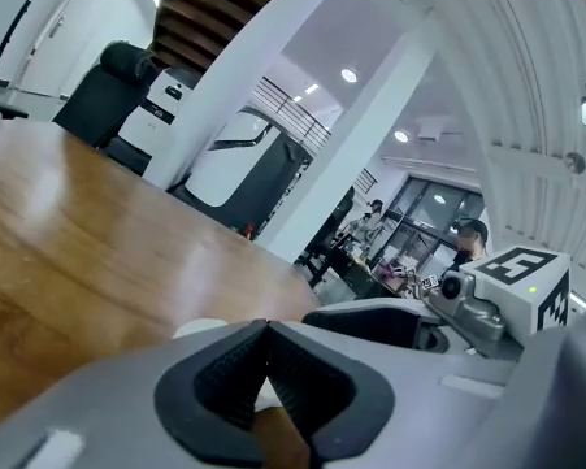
Q1. Would pixel column 109, row 325 be more than 59 mm from the camera in this shot?
A1. Yes.

Q2. Would the white column seen at column 344, row 159 be more than 3000 mm from the camera in this shot?
A2. No.

Q3. Would pixel column 226, row 55 be more than 1800 mm from the camera in this shot?
A3. No.

